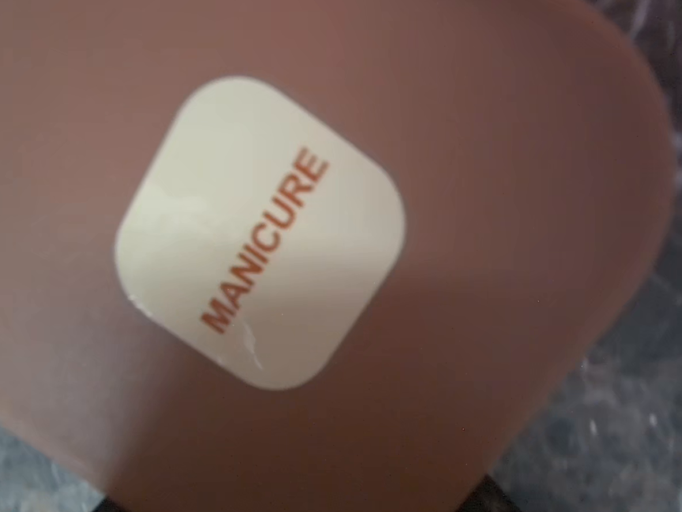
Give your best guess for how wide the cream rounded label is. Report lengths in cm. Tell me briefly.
The cream rounded label is roughly 4.1 cm across.
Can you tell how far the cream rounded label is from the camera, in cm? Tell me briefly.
From where the picture was taken, the cream rounded label is about 6.2 cm away.
